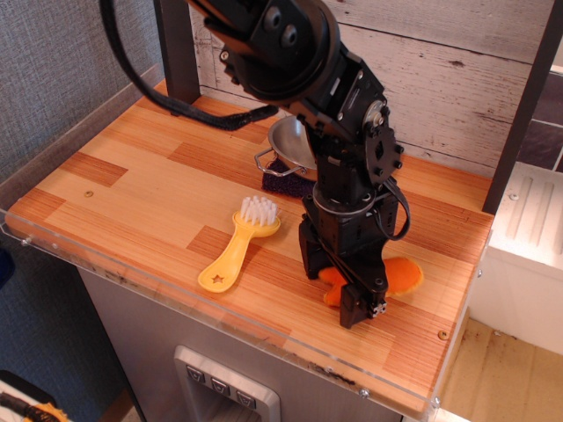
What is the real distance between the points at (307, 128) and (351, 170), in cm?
3.6
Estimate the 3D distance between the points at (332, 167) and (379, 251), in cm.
7.8
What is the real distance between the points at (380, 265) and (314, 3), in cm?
18.3
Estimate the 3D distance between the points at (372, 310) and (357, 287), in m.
0.018
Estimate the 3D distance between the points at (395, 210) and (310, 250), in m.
0.081
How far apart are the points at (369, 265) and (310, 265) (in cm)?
7.5
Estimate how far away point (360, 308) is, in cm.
36.7
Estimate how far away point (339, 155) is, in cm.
31.6
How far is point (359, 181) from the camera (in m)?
0.322
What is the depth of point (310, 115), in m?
0.266
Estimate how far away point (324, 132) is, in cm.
29.6
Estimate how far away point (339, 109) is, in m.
0.268
